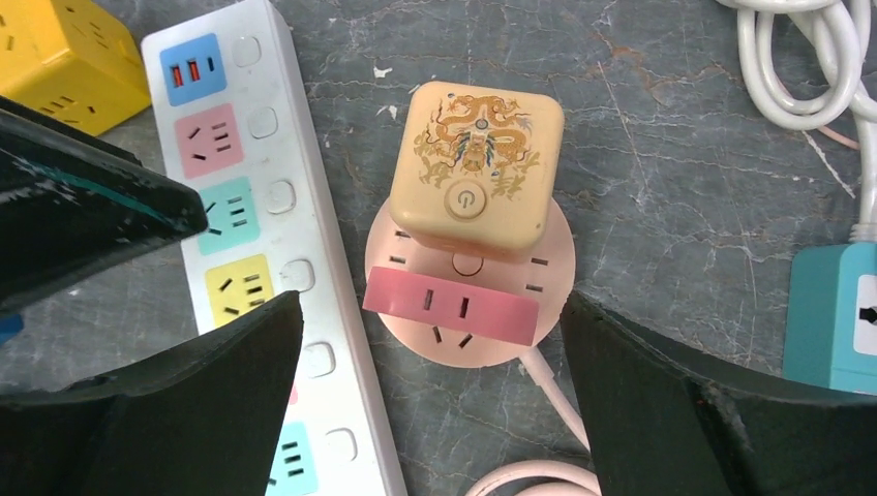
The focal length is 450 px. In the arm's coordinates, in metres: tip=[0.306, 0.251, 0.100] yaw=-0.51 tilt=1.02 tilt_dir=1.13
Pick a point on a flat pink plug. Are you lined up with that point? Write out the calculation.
Flat pink plug: pixel (456, 305)
Where the gripper would land if lowered vertically: (433, 299)
Offset right in the picture ≈ 0.008 m
Offset up in the picture ≈ -0.002 m
Picture right, in the arm's axes = (cos(yaw), sin(yaw)) = (cos(-0.51), sin(-0.51)) = (0.873, -0.488)
Picture up, in the arm's axes = (-sin(yaw), cos(yaw)) = (0.488, 0.873)
Move = offset right * picture right + offset up * picture up = 0.008 * (0.873, -0.488) + (-0.002) * (0.488, 0.873) = (0.006, -0.006) m
Target = tip + move = (0.306, 0.251) + (0.006, -0.006) = (0.312, 0.245) m
Length of the move = sqrt(0.006^2 + (-0.006)^2) = 0.008 m
Lined up (within 0.02 m)? 0.008 < 0.02, so yes
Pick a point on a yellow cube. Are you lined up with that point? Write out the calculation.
Yellow cube: pixel (62, 51)
Where the gripper would land if lowered vertically: (433, 299)
Offset right in the picture ≈ -0.185 m
Offset up in the picture ≈ 0.121 m
Picture right, in the arm's axes = (cos(yaw), sin(yaw)) = (cos(-0.51), sin(-0.51)) = (0.873, -0.488)
Picture up, in the arm's axes = (-sin(yaw), cos(yaw)) = (0.488, 0.873)
Move = offset right * picture right + offset up * picture up = -0.185 * (0.873, -0.488) + 0.121 * (0.488, 0.873) = (-0.102, 0.196) m
Target = tip + move = (0.306, 0.251) + (-0.102, 0.196) = (0.204, 0.447) m
Length of the move = sqrt((-0.102)^2 + 0.196^2) = 0.221 m
Lined up (within 0.02 m)? 0.221 >= 0.02, so no
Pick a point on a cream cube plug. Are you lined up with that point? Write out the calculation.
Cream cube plug: pixel (478, 164)
Where the gripper would land if lowered vertically: (433, 299)
Offset right in the picture ≈ 0.016 m
Offset up in the picture ≈ 0.047 m
Picture right, in the arm's axes = (cos(yaw), sin(yaw)) = (cos(-0.51), sin(-0.51)) = (0.873, -0.488)
Picture up, in the arm's axes = (-sin(yaw), cos(yaw)) = (0.488, 0.873)
Move = offset right * picture right + offset up * picture up = 0.016 * (0.873, -0.488) + 0.047 * (0.488, 0.873) = (0.037, 0.033) m
Target = tip + move = (0.306, 0.251) + (0.037, 0.033) = (0.343, 0.284) m
Length of the move = sqrt(0.037^2 + 0.033^2) = 0.050 m
Lined up (within 0.02 m)? 0.050 >= 0.02, so no
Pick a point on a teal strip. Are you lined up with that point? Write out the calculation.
Teal strip: pixel (833, 315)
Where the gripper would land if lowered vertically: (433, 299)
Offset right in the picture ≈ 0.166 m
Offset up in the picture ≈ -0.007 m
Picture right, in the arm's axes = (cos(yaw), sin(yaw)) = (cos(-0.51), sin(-0.51)) = (0.873, -0.488)
Picture up, in the arm's axes = (-sin(yaw), cos(yaw)) = (0.488, 0.873)
Move = offset right * picture right + offset up * picture up = 0.166 * (0.873, -0.488) + (-0.007) * (0.488, 0.873) = (0.142, -0.087) m
Target = tip + move = (0.306, 0.251) + (0.142, -0.087) = (0.448, 0.164) m
Length of the move = sqrt(0.142^2 + (-0.087)^2) = 0.167 m
Lined up (within 0.02 m)? 0.167 >= 0.02, so no
